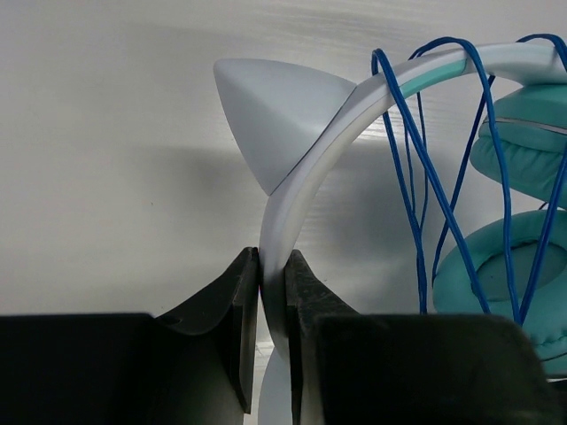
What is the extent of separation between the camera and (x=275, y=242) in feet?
0.389

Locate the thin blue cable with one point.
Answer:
(412, 178)

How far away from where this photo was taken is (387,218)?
0.233 m

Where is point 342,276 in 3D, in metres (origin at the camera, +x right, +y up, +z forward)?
(0.037, -0.039, 0.229)

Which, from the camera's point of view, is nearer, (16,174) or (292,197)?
(292,197)

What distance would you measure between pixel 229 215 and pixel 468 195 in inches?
6.56

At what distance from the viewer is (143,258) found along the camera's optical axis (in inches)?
8.03

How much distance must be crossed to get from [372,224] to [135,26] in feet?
0.610

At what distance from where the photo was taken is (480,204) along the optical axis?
0.246 m

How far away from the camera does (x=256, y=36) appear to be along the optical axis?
0.681 feet

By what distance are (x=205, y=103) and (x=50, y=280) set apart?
0.135m

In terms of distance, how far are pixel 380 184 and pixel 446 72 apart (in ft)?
0.411

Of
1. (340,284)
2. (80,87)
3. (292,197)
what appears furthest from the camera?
(340,284)

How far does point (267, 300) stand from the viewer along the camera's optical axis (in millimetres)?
126

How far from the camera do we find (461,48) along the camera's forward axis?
0.108 meters

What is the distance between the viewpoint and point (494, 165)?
0.136 meters

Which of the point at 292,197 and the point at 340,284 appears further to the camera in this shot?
the point at 340,284

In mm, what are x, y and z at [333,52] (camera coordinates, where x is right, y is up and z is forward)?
(30, 104, 218)
